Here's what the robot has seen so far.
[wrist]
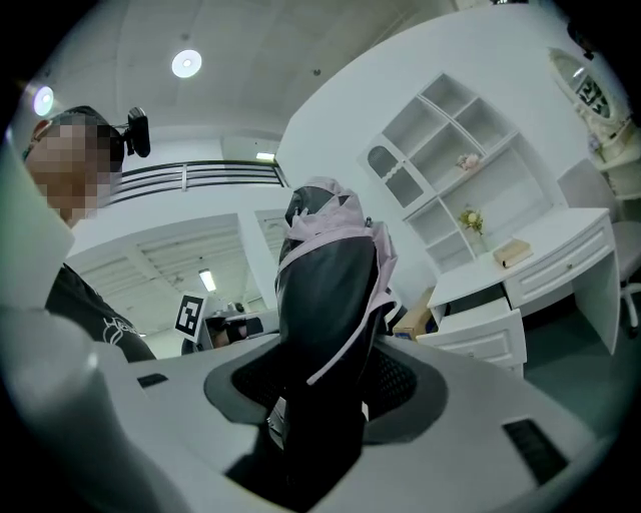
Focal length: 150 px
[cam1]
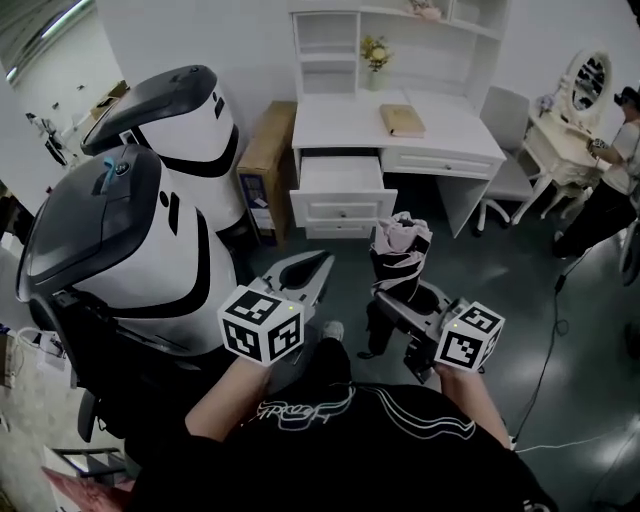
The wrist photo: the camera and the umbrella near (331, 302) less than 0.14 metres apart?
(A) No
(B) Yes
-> B
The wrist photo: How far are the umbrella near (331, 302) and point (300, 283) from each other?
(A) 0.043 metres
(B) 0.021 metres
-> B
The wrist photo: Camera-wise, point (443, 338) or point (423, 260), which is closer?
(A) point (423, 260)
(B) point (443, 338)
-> B
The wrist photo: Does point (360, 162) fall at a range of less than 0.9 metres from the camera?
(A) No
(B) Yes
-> A
